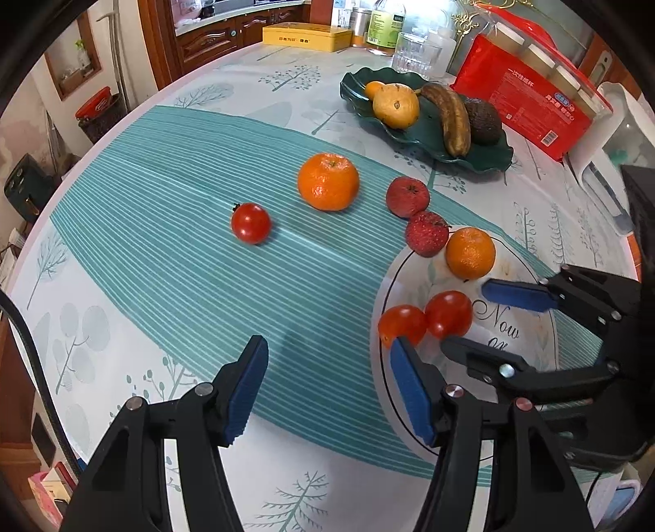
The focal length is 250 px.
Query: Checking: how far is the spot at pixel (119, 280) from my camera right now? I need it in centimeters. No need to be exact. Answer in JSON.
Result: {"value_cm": 15}
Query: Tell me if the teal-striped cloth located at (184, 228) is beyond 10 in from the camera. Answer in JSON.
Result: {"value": false}
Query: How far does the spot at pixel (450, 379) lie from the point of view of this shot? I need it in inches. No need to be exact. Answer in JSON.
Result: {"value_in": 6}
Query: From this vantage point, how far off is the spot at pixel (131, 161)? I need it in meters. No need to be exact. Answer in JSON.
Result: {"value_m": 0.20}
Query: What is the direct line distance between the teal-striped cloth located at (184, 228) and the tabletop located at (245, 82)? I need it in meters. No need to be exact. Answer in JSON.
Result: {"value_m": 0.27}
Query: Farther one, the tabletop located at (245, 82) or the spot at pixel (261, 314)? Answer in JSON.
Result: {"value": "tabletop located at (245, 82)"}
